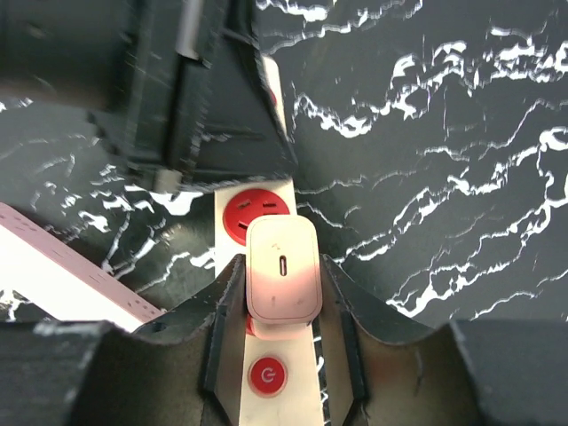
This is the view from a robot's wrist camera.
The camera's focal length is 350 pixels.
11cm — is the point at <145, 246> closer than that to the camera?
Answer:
No.
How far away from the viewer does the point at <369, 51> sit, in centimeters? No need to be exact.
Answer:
About 30cm.
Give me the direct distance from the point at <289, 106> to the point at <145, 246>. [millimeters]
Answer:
About 157mm.
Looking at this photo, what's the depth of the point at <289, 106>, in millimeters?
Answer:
About 285mm.
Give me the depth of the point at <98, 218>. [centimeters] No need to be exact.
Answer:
About 25cm.
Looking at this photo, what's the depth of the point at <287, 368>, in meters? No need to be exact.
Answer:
About 0.17m.
